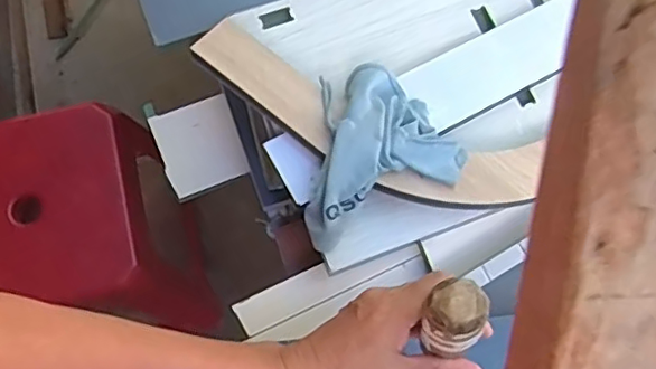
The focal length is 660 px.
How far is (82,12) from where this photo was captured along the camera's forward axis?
145.7 cm

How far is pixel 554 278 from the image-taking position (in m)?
0.183

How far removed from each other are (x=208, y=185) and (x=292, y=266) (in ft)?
0.445

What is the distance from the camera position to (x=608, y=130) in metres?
0.163

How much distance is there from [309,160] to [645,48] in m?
0.463

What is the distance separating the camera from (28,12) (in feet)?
4.600

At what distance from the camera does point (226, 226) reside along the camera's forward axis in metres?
1.306

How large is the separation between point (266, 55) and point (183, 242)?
2.491 ft

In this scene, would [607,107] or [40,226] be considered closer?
[607,107]

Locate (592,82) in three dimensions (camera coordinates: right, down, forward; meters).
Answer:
(0.066, -0.026, 0.166)

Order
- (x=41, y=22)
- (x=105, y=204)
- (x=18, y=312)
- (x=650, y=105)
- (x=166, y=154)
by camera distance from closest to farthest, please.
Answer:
(x=650, y=105)
(x=18, y=312)
(x=166, y=154)
(x=105, y=204)
(x=41, y=22)

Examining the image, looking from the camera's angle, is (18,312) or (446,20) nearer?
(18,312)

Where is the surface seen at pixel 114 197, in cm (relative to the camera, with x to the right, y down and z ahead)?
(-26.5, 1.6, 82.2)

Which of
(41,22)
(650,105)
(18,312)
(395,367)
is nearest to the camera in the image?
(650,105)

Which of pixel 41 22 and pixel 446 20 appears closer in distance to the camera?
pixel 446 20

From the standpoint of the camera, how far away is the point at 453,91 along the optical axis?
63.8 cm

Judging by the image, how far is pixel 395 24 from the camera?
0.687 m

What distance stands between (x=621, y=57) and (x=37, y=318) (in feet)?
0.981

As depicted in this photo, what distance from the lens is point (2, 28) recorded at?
4.293 feet

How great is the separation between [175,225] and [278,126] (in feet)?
2.421

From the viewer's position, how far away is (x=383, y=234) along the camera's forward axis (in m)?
0.615

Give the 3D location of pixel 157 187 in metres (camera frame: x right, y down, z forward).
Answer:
(-0.336, 0.006, 1.302)

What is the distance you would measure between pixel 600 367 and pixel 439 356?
0.229 metres
